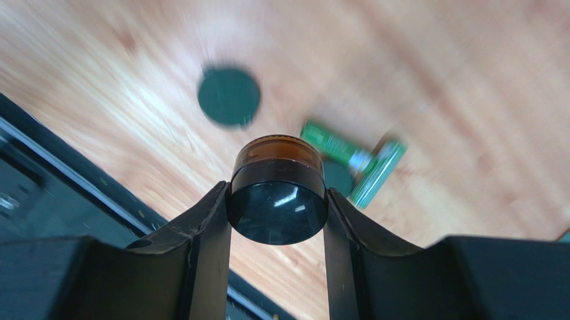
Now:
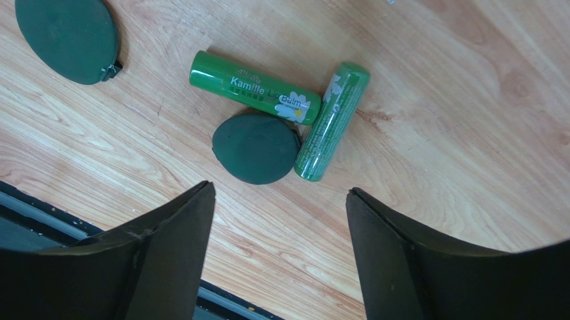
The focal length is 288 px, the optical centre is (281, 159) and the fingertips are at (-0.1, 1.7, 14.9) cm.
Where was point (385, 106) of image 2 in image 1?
[408, 167]
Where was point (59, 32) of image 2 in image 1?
[223, 97]
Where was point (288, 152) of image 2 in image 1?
[346, 189]
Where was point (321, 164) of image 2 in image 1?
[367, 198]
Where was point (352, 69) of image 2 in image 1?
[394, 143]
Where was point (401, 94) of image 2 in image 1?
[419, 161]
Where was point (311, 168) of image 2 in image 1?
[361, 200]
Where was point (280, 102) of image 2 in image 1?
[353, 156]
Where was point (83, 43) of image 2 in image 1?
[237, 104]
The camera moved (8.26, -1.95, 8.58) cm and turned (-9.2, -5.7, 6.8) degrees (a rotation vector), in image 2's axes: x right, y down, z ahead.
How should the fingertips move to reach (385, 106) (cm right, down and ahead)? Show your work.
In image 1: (408, 167)
Lens distortion: small
With the camera's turn undone = (408, 167) rotated by (9.2, 5.7, -6.8) degrees = (443, 102)
Disparity in x = 443 - 385 = 58 px
Pixels from centre = 443 - 281 = 162 px
Depth = (focal length * move right - pixels from centre * move ahead) / disparity = (288 * 8.26 - 162 * 8.58) / 58 = (2378.88 - 1389.96) / 58 = 988.92 / 58 = 17.1 cm
Right of the camera = (x - centre x) * depth / focal length = (385 - 281) * 17.1 / 288 = 6.2 cm
Down from the camera = (y - centre y) * depth / focal length = (106 - 159) * 17.1 / 288 = -3.1 cm
Offset = (right, down, depth) - fingertips = (6.2, -3.1, 17.1) - (-0.1, 1.7, 14.9) = (6.3, -4.8, 2.2) cm
Is that point where the fingertips would close? no
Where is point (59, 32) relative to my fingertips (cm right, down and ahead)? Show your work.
In image 1: (223, 97)
Lens distortion: small
With the camera's turn undone = (223, 97) rotated by (9.2, 5.7, -6.8) degrees = (240, 54)
Disparity in x = 240 - 59 = 181 px
Pixels from centre = 240 - 281 = -41 px
Depth = (focal length * move right - pixels from centre * move ahead) / disparity = (288 * 8.26 - (-41) * 8.58) / 181 = (2378.88 - (-351.78)) / 181 = 2730.66 / 181 = 15.1 cm
Right of the camera ≈ -11.8 cm
Down from the camera ≈ -6.7 cm
Offset = (right, down, depth) - fingertips = (-11.8, -6.7, 15.1) - (-0.1, 1.7, 14.9) = (-11.7, -8.4, 0.2) cm
Is that point where the fingertips would close? no
